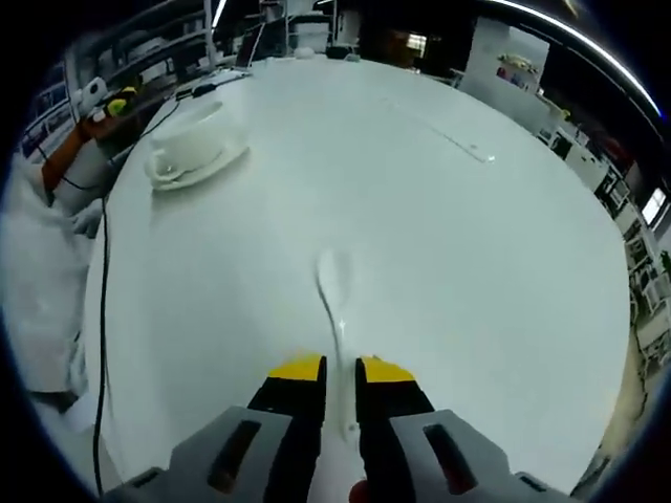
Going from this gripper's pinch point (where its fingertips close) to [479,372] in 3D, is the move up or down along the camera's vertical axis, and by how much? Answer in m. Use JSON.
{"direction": "down", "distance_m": 0.027}

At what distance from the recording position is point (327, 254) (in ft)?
0.54

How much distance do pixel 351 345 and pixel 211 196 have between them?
0.654 ft

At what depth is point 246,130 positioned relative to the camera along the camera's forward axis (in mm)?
291

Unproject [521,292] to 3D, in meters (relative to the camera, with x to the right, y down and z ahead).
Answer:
(0.165, 0.036, 0.148)

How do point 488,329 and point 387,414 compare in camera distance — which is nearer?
point 387,414

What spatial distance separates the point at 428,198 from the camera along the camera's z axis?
0.679ft

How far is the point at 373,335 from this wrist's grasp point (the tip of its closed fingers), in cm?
1.1

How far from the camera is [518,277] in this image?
158 mm

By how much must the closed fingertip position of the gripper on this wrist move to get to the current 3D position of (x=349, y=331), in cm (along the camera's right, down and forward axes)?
(-0.5, -0.6, 0.5)

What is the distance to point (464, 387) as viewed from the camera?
10.9cm

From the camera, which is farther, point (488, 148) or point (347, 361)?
point (488, 148)

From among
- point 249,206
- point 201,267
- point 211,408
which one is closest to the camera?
point 211,408

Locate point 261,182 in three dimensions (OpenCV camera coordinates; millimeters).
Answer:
(-82, -73, 212)

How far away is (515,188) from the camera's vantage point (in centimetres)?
24.2

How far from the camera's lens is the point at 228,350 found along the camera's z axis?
4.75 inches

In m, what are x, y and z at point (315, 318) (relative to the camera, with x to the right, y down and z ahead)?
(-0.016, 0.042, 0.137)

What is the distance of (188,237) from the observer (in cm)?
17.0

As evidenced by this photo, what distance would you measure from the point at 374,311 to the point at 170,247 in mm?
189

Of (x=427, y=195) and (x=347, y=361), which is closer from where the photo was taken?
(x=347, y=361)

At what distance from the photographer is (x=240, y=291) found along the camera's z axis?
0.475 ft

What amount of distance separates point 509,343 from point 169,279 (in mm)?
281

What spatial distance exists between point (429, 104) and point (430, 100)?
0.199 feet

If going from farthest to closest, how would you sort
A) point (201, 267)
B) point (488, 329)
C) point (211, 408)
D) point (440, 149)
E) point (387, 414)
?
point (440, 149)
point (201, 267)
point (488, 329)
point (211, 408)
point (387, 414)

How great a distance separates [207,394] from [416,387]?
12.6cm

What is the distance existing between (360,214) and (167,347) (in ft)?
0.63

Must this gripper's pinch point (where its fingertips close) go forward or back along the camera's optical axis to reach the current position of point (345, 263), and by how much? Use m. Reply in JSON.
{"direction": "forward", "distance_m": 0.034}
